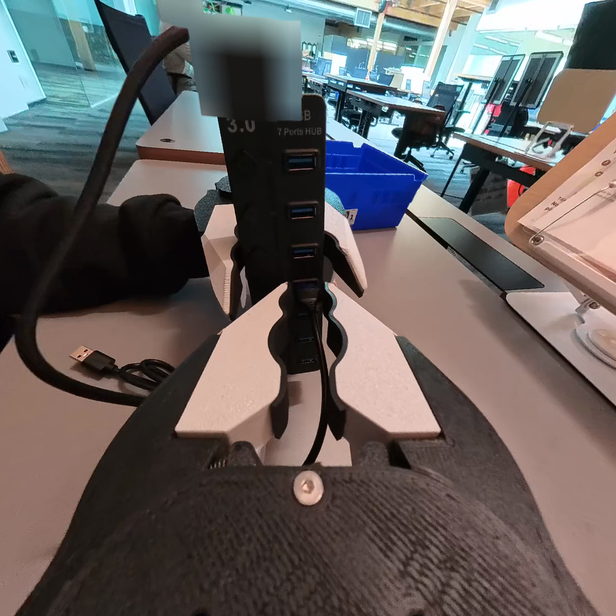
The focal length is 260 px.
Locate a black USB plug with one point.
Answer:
(308, 296)

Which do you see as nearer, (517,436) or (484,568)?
(484,568)

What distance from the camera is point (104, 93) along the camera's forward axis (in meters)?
4.344

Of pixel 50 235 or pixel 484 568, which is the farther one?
pixel 50 235

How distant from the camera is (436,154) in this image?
4916 millimetres

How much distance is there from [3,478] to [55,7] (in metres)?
6.087

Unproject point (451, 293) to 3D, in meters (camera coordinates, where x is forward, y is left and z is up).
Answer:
(0.380, -0.210, 0.022)

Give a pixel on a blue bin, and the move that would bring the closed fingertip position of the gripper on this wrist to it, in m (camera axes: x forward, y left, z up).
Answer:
[370,186], offset (0.269, -0.101, 0.183)

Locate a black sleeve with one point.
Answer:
[100,240]

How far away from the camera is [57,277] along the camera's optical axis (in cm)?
24.1

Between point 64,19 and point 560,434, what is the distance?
21.009 ft

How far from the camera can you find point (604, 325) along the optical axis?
0.354m

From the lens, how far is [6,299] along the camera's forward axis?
0.772ft

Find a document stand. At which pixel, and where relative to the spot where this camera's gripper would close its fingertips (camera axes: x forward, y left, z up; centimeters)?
(566,216), offset (12.7, -28.0, 8.5)

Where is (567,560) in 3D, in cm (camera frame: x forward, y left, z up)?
(17.1, -17.1, -16.6)

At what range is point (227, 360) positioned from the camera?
0.083 meters

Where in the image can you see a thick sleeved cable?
[70,234]

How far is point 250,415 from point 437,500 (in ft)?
0.144

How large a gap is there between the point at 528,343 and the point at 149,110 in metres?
1.305

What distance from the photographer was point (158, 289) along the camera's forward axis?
28.3cm

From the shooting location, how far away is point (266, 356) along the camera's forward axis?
0.085 m

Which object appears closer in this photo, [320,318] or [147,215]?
[320,318]
